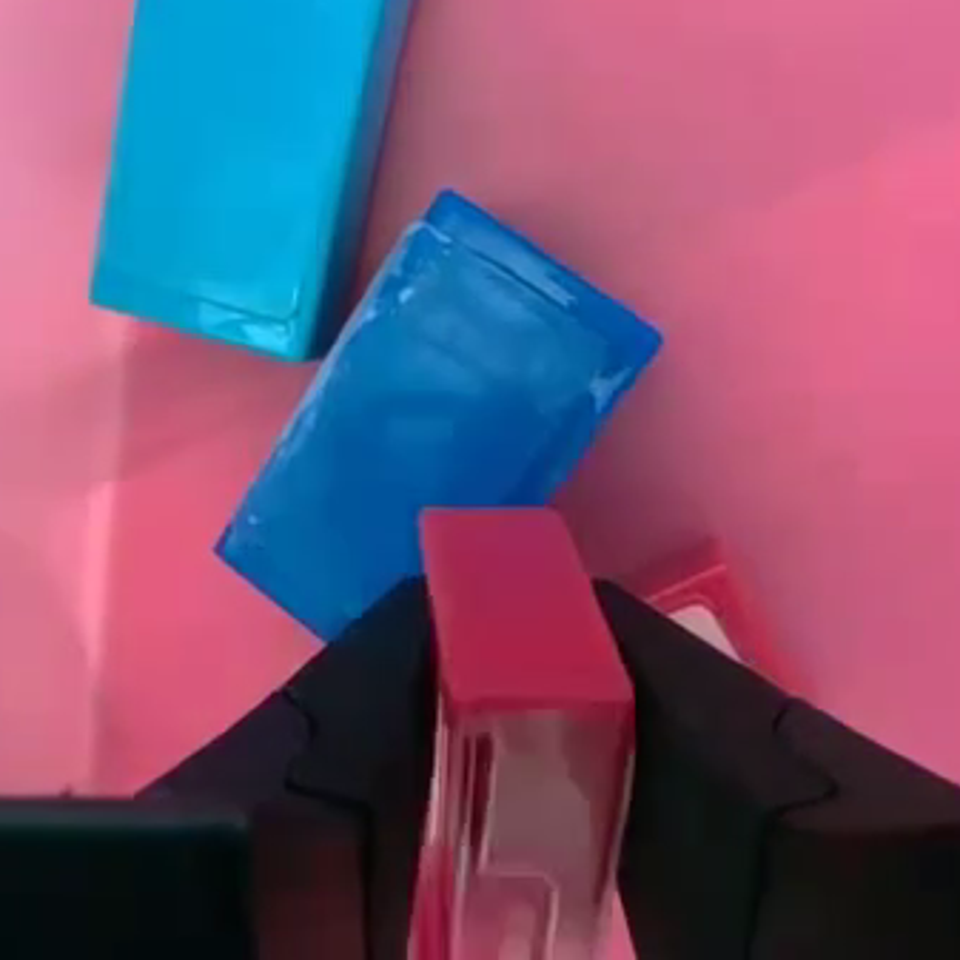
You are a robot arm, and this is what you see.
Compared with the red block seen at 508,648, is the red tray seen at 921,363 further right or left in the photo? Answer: Right.
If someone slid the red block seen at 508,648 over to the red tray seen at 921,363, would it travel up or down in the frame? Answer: Up.
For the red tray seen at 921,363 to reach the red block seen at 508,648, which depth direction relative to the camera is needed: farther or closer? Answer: Closer.
